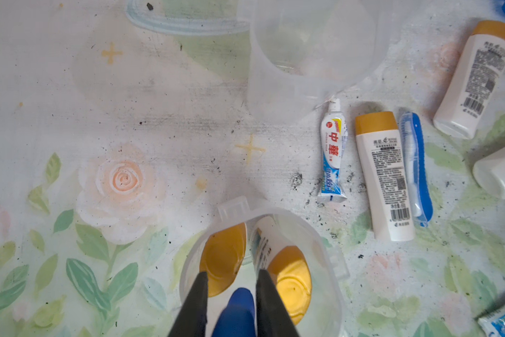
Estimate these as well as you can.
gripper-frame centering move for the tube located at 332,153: Right by 3.9 in / down by 1.0 in.
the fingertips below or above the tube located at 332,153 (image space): Below.
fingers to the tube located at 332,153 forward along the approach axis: 6.0 in.
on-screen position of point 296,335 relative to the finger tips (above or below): Below.
